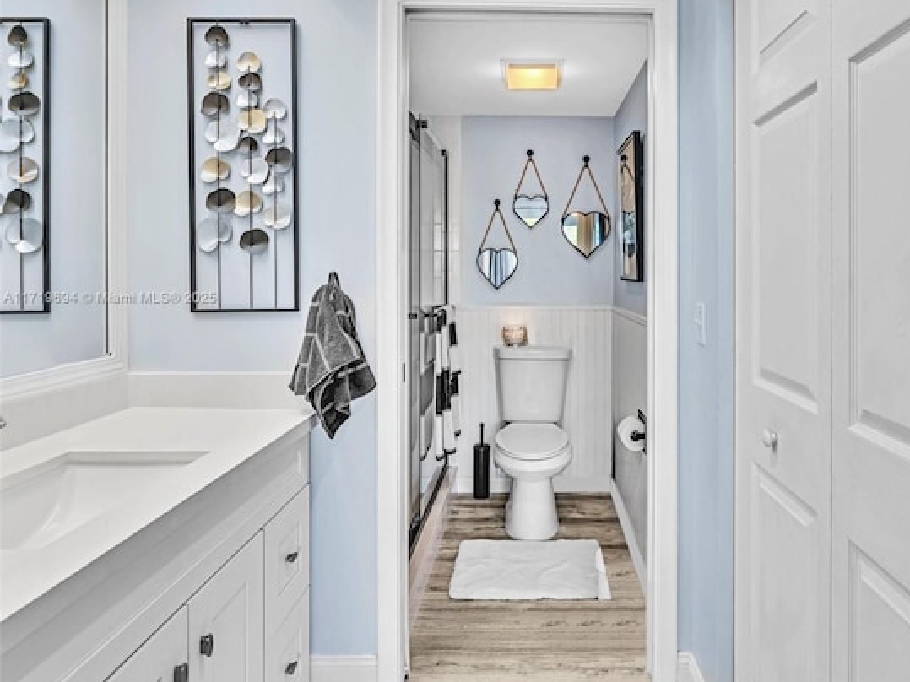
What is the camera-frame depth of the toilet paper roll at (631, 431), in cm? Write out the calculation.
Opposite edges: (633, 414), (633, 452)
Physical size across the view ≈ 16.2 cm
Apparent size = 452 - 414 = 38 px
Focal length ≈ 720 px
Depth = focal length · physical size / apparent size = 720 · 16.2 / 38 = 306.9 cm
